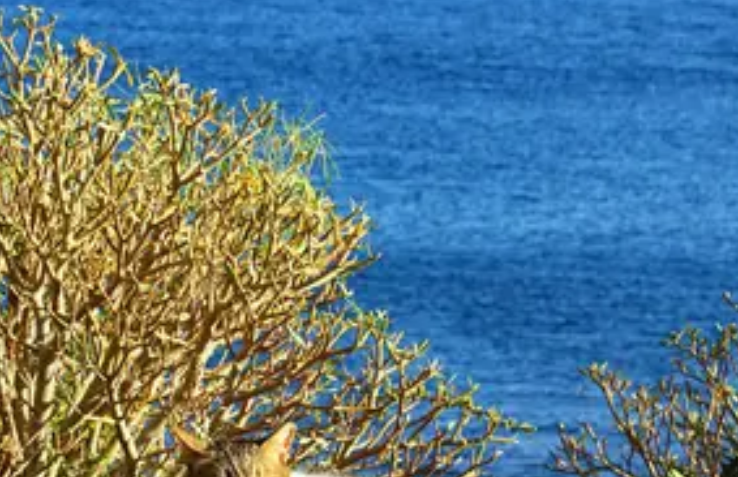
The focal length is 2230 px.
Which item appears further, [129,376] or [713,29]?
[713,29]

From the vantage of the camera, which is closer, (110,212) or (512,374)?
(110,212)

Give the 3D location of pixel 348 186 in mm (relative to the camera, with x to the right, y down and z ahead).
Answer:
(-320, -797, 34130)

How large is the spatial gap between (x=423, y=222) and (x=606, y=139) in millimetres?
10663

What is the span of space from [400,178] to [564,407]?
45.1ft

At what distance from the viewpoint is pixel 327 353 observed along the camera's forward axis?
8.82 m

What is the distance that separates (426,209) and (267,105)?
23.6 m

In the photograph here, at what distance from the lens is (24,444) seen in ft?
26.0

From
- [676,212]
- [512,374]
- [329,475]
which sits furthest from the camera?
[676,212]

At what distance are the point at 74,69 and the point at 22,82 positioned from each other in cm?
20

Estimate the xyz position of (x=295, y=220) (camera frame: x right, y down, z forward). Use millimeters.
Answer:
(-287, -72, 8760)

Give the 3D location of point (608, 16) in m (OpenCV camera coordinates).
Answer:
(7.59, -7.02, 71.44)

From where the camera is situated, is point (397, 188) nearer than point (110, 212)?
No

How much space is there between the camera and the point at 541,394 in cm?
2253

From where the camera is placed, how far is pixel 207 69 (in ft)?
176

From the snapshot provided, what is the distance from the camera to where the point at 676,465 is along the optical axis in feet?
37.1

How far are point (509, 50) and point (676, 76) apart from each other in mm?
7447

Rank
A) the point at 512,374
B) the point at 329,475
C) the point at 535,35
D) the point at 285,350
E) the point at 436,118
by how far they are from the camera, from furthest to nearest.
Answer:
the point at 535,35 → the point at 436,118 → the point at 512,374 → the point at 285,350 → the point at 329,475

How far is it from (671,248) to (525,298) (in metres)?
4.35

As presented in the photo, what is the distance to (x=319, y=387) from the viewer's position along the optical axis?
9.26 m

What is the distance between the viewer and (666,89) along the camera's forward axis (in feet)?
162

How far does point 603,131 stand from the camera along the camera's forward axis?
138ft

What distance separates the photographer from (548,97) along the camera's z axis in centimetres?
4808
